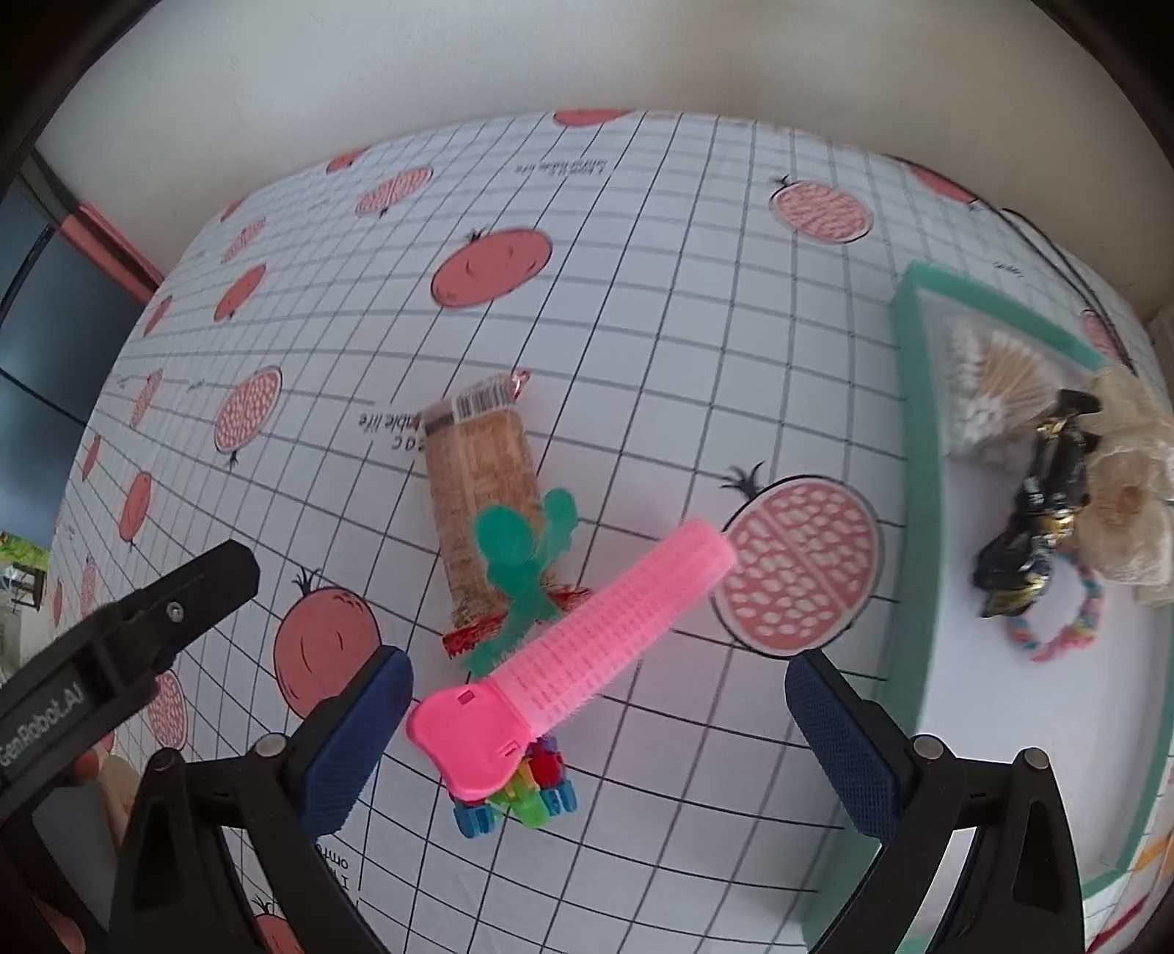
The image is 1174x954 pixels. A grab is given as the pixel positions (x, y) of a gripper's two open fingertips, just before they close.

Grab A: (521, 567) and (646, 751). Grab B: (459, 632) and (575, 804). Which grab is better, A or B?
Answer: B

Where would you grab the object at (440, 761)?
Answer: [[521, 619], [594, 735]]

